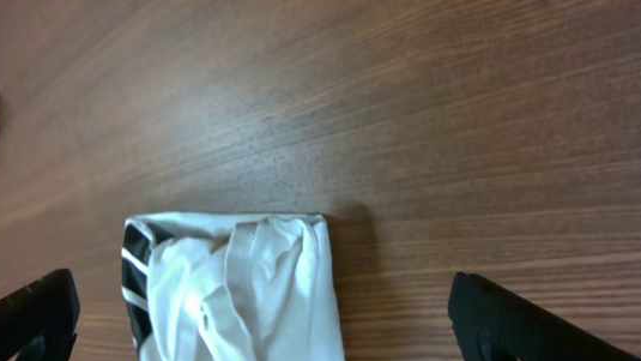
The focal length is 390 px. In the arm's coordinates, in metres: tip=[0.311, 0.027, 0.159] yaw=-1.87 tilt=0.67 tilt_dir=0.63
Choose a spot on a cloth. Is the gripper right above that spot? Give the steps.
Cloth: pixel (229, 288)
Spot straight below the gripper: (420, 194)
Gap right in the image ~ -0.105 m
Gap up in the image ~ -0.065 m
Image right, in the arm's axes = (cos(yaw), sin(yaw)) = (cos(-1.87), sin(-1.87)) = (-0.295, -0.956)
Image up, in the arm's axes = (-sin(yaw), cos(yaw)) = (0.956, -0.295)
Move = gap right * image right + gap up * image up = -0.105 * (-0.295, -0.956) + (-0.065) * (0.956, -0.295) = (-0.031, 0.120) m
New position = tip + move = (0.311, 0.027) + (-0.031, 0.120) = (0.280, 0.147) m
Length of the move = sqrt((-0.031)**2 + 0.120**2) = 0.124 m
Lined up (within 0.02 m)? 0.124 >= 0.02, so no
